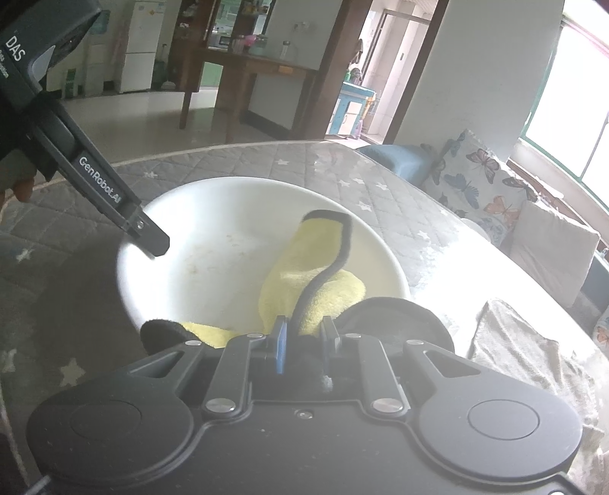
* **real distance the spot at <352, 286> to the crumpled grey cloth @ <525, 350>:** 0.30 m
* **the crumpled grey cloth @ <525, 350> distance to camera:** 0.27 m
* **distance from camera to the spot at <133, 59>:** 2.59 m
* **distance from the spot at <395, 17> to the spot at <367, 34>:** 0.62 m
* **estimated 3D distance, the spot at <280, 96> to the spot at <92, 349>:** 2.67 m
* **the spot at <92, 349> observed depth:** 0.14 m
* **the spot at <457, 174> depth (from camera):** 1.42 m
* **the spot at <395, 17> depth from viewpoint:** 2.82 m
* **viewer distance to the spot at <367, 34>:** 2.85 m
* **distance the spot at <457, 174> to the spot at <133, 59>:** 3.95 m
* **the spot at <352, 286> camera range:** 0.17 m
